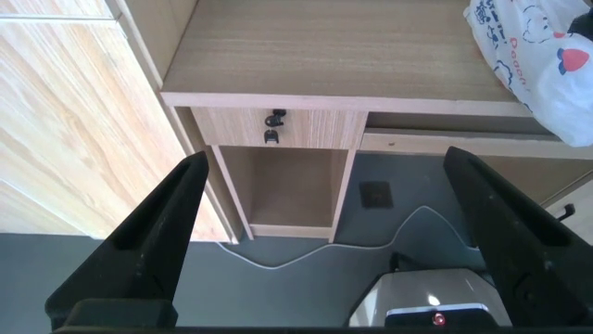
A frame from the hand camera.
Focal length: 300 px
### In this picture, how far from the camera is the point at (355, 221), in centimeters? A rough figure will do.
That's 111 cm.

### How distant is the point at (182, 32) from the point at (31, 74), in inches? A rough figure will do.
It's about 9 in.

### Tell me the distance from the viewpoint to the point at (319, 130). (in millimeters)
It's roughly 541 mm from the lens.

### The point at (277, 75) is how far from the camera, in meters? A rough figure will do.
It's about 0.47 m away.

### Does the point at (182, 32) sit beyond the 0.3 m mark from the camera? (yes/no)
yes

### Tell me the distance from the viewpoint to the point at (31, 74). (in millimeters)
Approximately 447 mm.

